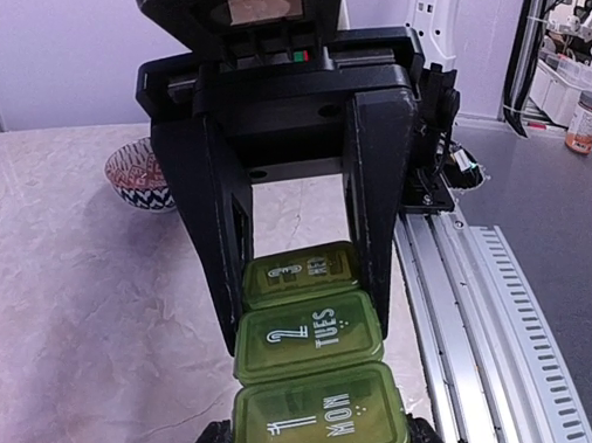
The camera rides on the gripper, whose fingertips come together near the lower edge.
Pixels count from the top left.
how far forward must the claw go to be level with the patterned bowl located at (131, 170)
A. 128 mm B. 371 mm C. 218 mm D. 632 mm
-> B
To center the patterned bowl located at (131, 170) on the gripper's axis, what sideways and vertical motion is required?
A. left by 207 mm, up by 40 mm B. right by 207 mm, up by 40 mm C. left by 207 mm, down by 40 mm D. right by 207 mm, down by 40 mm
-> C
